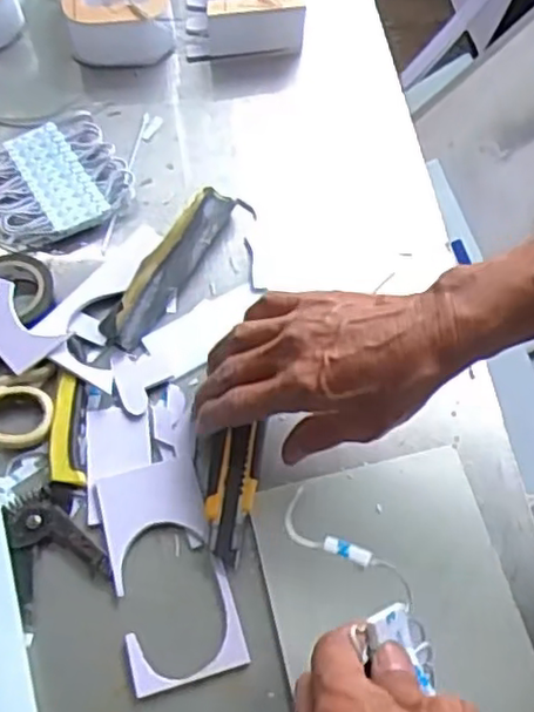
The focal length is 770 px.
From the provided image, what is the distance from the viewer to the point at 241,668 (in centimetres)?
43.5

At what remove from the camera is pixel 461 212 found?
140.0 centimetres

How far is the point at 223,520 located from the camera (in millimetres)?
465

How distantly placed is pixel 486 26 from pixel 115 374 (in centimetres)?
148.8

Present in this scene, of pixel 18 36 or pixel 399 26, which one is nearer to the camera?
pixel 18 36

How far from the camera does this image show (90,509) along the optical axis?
1.565ft

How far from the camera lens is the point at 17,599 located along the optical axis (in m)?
0.451

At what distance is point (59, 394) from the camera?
0.503 m

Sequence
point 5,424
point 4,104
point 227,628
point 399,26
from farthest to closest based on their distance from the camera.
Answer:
point 399,26
point 4,104
point 5,424
point 227,628

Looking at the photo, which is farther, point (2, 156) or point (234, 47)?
point (234, 47)

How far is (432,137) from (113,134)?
3.609 feet

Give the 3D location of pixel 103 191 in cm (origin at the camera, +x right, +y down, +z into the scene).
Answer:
(-12.2, -12.3, 58.2)

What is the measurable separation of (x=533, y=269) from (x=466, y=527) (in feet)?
0.566

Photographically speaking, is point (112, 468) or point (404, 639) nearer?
point (404, 639)

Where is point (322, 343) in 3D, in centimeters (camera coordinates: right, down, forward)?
(3.0, -0.7, 42.2)

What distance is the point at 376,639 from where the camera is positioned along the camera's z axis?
370 mm

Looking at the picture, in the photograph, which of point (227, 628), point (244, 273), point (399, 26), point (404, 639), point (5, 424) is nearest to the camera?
point (404, 639)

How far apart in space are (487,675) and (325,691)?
15.7 centimetres

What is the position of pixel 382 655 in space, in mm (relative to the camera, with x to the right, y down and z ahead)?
(54, 139, 363)

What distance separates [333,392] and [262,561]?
120 mm

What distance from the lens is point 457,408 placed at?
514mm

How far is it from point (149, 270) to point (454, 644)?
1.001 feet

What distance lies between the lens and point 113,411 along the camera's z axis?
505 millimetres
